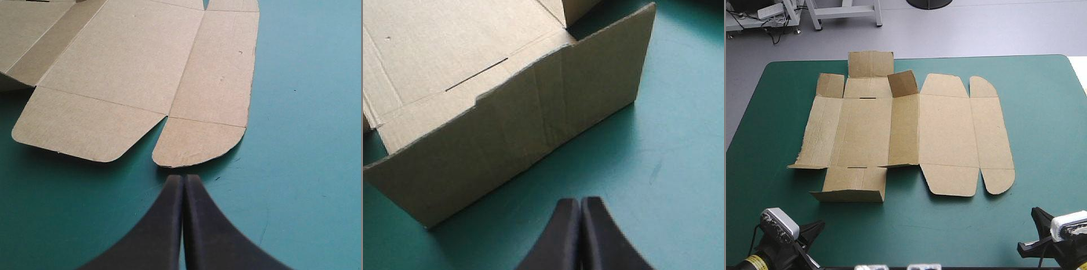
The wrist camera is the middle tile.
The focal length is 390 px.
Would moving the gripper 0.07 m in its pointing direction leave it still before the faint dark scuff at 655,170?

yes

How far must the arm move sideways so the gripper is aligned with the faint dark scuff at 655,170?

right 5.7 cm

